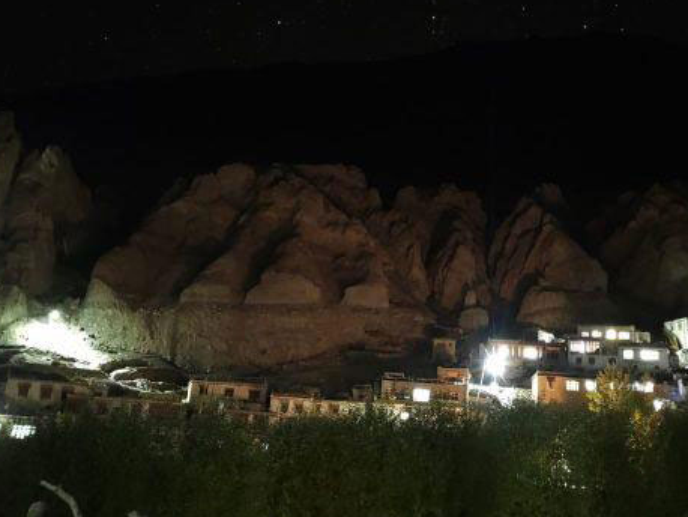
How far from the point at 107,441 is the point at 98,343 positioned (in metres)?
51.2

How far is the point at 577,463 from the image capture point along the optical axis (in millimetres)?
32586

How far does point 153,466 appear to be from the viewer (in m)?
30.3

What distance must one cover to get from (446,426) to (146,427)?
39.7ft

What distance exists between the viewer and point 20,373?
64.3 m

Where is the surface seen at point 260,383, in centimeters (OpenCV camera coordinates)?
(-684, 1033, 7087)

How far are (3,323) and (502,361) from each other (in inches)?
1753

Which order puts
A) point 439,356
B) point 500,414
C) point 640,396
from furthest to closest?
point 439,356 → point 640,396 → point 500,414

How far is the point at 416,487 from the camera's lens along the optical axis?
3073 cm

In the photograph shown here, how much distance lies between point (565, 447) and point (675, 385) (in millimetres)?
39195

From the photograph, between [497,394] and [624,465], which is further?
[497,394]

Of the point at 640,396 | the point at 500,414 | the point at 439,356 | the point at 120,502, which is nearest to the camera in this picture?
the point at 120,502

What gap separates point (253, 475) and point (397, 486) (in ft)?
16.9

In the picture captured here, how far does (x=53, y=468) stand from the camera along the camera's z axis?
30.8m

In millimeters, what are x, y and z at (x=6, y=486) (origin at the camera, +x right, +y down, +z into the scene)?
(-12003, 8068, 31292)

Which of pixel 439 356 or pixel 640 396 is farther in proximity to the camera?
pixel 439 356

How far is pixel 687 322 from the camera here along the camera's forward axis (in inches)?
3045

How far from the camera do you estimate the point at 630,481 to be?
108 feet

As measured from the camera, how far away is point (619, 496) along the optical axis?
32.3 m

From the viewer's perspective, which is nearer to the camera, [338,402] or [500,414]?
[500,414]

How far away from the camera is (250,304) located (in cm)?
8091

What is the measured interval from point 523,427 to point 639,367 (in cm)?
4175

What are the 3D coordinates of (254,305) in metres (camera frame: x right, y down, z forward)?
(-8.43, 4.42, 80.71)
